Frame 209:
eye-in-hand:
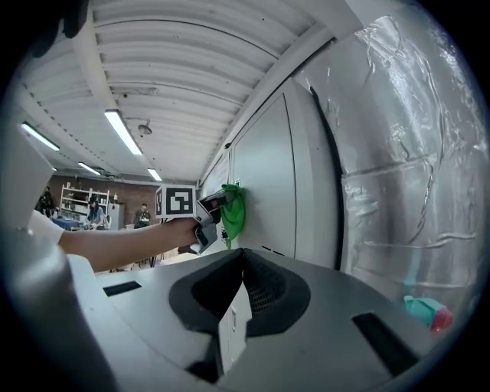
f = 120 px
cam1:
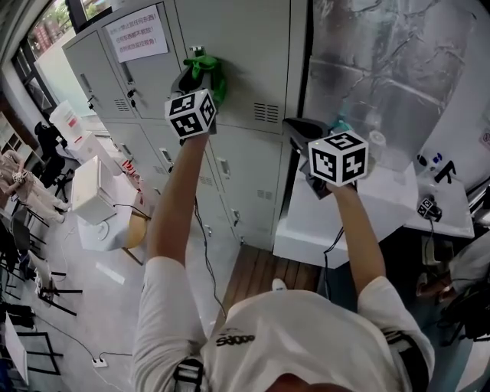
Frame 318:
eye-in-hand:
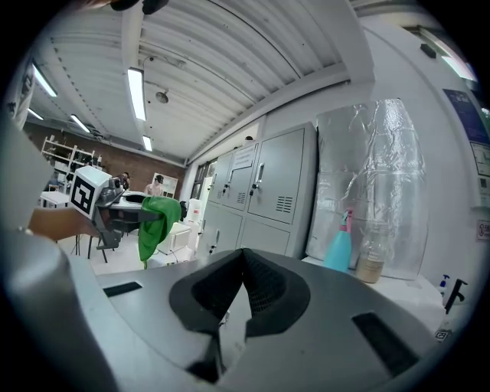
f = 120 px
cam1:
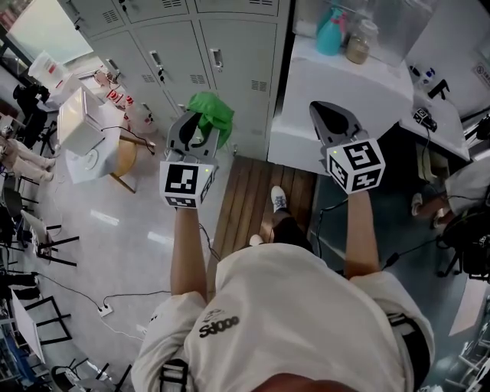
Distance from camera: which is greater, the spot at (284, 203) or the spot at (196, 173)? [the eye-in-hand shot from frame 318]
the spot at (196, 173)
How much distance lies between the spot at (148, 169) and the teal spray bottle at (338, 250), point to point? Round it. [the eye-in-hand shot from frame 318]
565cm
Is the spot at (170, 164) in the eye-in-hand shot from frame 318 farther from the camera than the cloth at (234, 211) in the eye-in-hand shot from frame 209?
yes
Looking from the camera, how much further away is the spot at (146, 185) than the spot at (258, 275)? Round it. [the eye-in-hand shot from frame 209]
407cm
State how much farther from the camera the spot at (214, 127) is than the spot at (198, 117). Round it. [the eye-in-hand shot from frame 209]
27cm
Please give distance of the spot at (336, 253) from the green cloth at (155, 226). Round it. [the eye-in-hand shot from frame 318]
49cm
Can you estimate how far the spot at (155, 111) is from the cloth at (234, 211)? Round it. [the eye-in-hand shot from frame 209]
202cm
